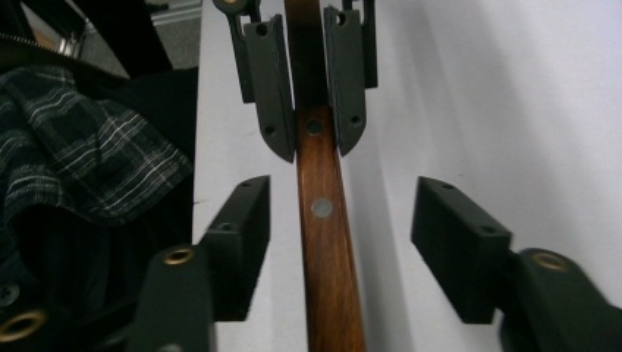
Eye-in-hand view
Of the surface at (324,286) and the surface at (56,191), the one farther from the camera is the surface at (56,191).
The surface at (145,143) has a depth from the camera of 24 cm.
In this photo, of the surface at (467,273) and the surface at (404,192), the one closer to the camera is the surface at (467,273).
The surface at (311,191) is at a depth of 10 cm.
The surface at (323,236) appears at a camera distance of 9 cm.
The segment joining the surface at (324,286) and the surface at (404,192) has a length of 8 cm.
